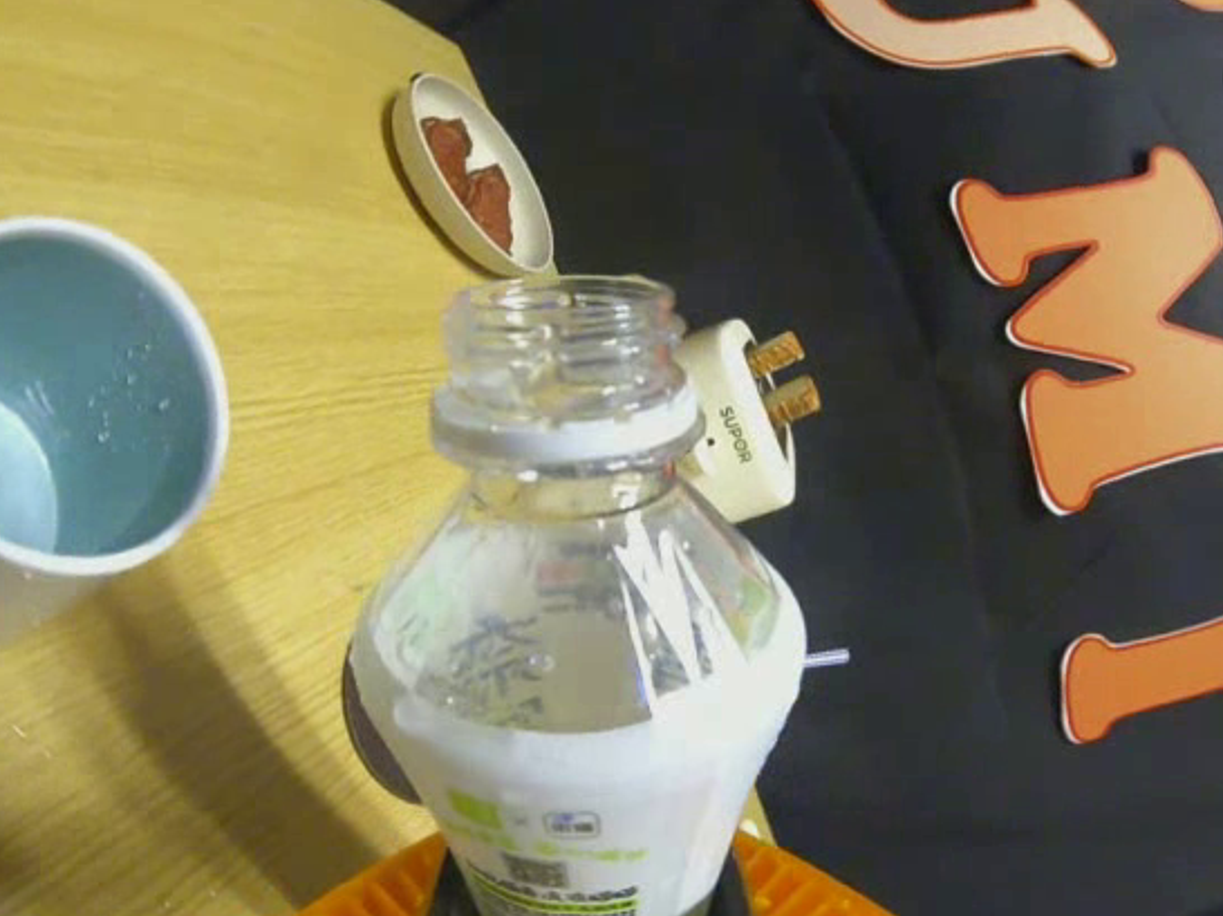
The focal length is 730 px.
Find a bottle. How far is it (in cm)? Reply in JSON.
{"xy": [579, 686], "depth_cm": 8.0}
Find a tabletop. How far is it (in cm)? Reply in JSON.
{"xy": [86, 776], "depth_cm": 16.4}
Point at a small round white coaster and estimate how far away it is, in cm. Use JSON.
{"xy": [473, 173], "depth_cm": 55.6}
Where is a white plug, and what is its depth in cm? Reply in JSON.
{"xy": [744, 417], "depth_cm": 40.2}
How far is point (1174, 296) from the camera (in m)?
0.507
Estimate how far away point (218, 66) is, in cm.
31.6
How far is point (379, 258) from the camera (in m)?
0.440
